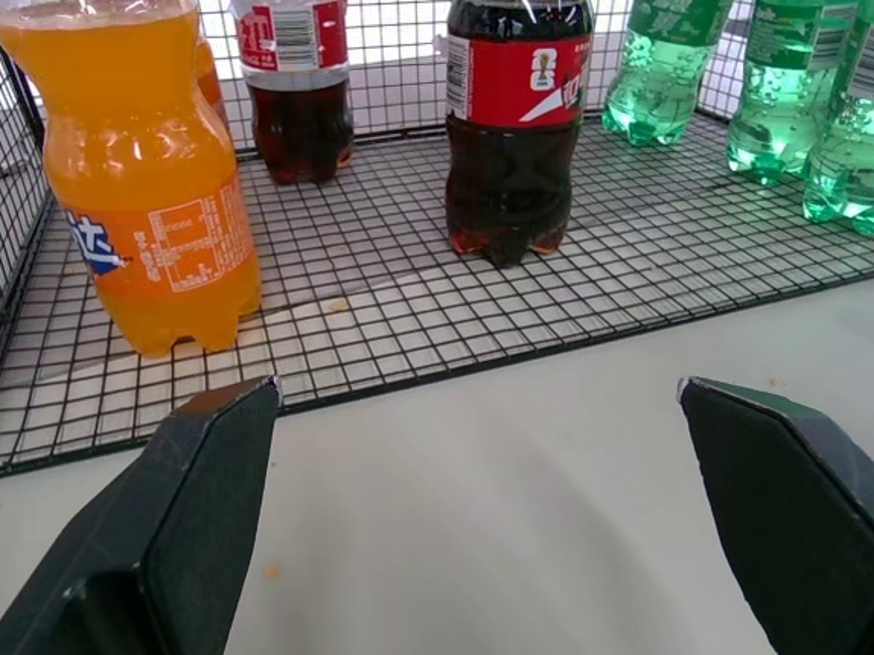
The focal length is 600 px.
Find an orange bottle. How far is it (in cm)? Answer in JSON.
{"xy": [136, 183], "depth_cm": 19.4}
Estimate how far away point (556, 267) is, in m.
0.294
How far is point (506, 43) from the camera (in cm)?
23.2
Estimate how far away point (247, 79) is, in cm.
32.9
